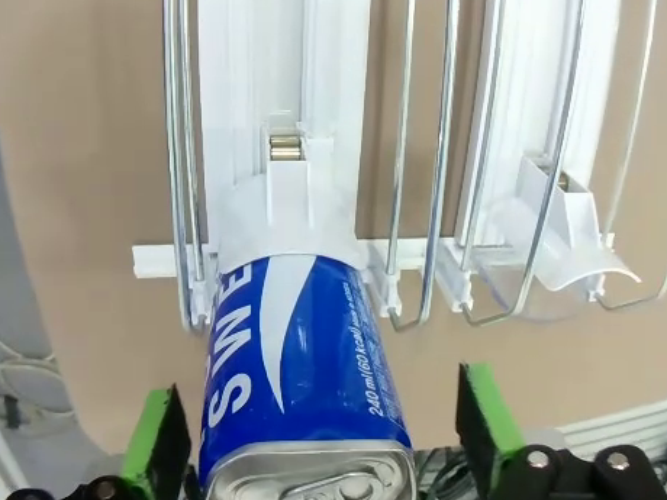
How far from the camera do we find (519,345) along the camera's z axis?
0.974 feet

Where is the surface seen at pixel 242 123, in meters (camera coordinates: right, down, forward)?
(-0.036, -0.050, 0.203)

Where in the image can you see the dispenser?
(267, 87)

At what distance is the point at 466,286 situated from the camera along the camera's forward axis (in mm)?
230

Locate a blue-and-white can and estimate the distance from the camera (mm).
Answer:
[300,409], 108 mm

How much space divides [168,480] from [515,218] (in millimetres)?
186

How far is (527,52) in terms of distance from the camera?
0.663 feet

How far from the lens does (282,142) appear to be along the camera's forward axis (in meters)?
0.19

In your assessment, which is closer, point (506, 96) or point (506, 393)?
point (506, 96)

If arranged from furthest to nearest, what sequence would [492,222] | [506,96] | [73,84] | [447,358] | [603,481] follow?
1. [447,358]
2. [492,222]
3. [506,96]
4. [73,84]
5. [603,481]

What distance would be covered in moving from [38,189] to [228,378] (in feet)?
0.49

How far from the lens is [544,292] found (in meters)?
0.28

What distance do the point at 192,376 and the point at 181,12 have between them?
0.19 m

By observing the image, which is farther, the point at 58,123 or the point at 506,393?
the point at 506,393

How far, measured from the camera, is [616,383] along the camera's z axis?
33.6cm

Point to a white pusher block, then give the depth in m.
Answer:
(284,196), 0.172 m

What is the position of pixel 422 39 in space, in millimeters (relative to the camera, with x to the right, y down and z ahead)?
(37, -85, 199)

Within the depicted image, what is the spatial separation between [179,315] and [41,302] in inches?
2.88

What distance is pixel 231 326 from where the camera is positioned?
0.450 ft

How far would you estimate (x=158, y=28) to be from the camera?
0.603ft
